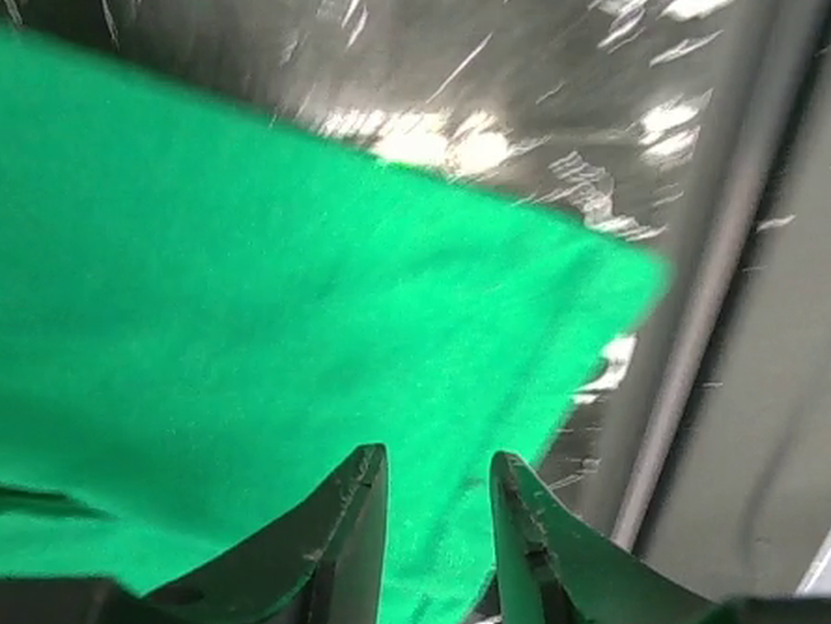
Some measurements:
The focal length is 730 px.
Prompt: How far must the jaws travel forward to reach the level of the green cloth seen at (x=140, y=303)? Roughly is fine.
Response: 3 centimetres

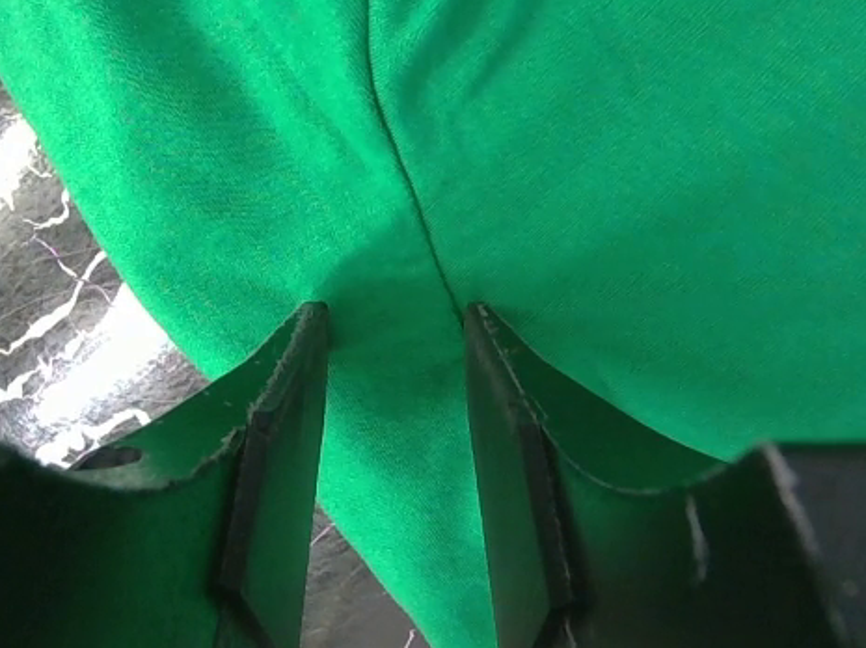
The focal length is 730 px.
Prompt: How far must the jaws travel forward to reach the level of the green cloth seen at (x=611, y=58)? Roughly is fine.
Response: 2 centimetres

